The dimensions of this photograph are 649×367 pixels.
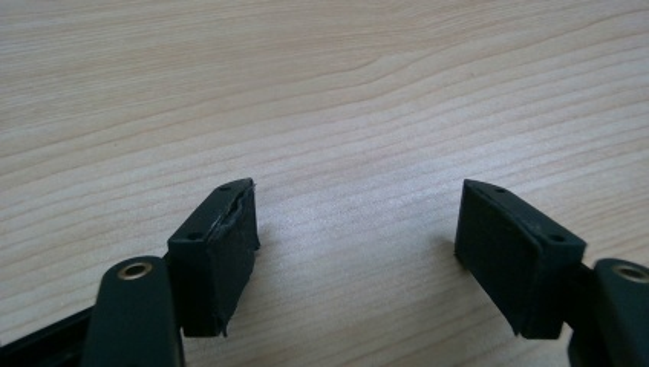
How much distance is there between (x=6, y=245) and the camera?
10.7 cm

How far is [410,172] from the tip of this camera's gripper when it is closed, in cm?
2.6

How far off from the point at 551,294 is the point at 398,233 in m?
0.050

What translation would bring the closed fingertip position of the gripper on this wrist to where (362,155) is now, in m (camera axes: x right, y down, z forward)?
(0.004, -0.018, 0.011)

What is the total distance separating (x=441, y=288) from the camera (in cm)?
10.0

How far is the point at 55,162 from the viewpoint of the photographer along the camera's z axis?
0.123 m

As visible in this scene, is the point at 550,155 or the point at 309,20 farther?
the point at 309,20

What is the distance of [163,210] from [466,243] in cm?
9.7

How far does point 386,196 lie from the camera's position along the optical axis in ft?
0.380

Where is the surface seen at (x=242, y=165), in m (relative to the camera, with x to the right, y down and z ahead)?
(-0.030, -0.007, 0.122)

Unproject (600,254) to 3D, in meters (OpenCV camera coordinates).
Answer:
(0.088, 0.023, 0.105)

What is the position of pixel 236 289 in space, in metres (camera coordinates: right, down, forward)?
(-0.021, 0.025, 0.078)

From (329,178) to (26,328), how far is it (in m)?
0.101

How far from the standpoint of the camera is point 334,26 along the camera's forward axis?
162 millimetres

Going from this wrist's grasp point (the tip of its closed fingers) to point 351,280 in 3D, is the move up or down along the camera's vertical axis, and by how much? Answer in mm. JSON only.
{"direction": "down", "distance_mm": 22}

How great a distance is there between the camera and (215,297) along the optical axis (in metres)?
0.067

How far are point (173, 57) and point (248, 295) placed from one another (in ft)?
0.379

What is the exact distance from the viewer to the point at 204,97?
13.9cm

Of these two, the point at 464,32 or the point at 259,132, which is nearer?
the point at 259,132

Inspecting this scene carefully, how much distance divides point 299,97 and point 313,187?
0.044 metres

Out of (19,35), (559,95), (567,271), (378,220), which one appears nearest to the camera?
(567,271)

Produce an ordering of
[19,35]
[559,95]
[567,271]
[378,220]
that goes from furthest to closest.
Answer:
[19,35] → [559,95] → [378,220] → [567,271]

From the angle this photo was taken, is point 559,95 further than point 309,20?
No

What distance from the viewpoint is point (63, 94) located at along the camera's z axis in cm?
14.1

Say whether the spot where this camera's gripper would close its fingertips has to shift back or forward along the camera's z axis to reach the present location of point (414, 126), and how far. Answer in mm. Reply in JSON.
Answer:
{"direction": "forward", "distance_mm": 18}

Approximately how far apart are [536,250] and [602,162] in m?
0.089

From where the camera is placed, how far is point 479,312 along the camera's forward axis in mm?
97
